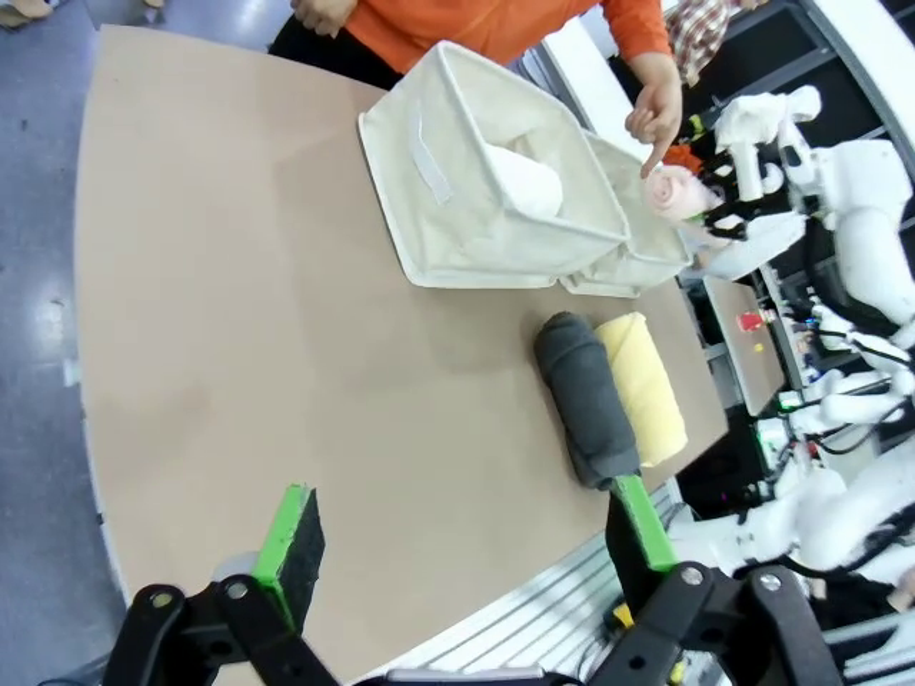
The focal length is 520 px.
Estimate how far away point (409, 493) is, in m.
0.42
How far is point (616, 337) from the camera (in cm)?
70.9
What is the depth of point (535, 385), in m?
0.60
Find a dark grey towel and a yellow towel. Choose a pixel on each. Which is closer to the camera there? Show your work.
Dark grey towel: at (569, 353), depth ≈ 57.2 cm
Yellow towel: at (639, 375), depth ≈ 69.2 cm
Compare the depths: 57.2 < 69.2
Closer: dark grey towel
